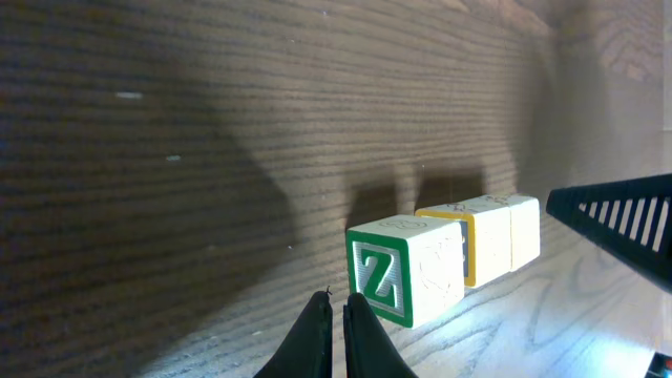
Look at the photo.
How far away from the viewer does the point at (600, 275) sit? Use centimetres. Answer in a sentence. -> The point at (600, 275) appears at a camera distance of 35.8 cm.
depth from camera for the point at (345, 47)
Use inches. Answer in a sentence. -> In camera coordinates, the point at (345, 47) has a depth of 5.0 in.
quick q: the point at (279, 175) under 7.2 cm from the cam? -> no
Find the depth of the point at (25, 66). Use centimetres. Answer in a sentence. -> Along the camera's viewing axis, the point at (25, 66) is 7.1 cm out.
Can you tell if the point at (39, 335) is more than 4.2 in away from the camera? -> no
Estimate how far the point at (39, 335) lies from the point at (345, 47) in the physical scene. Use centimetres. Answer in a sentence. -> The estimated distance from the point at (39, 335) to the point at (345, 47) is 12.0 cm.
